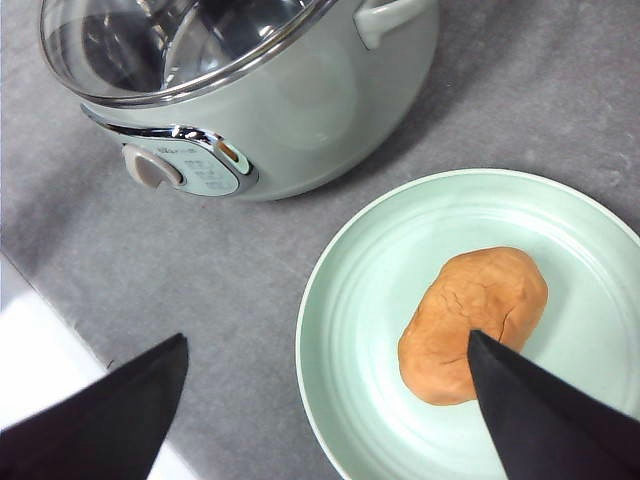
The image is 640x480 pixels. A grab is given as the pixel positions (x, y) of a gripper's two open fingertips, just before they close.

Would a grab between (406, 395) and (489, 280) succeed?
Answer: No

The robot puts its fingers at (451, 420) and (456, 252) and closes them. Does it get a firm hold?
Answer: Yes

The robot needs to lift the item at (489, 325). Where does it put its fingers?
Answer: [[412, 295], [541, 366]]

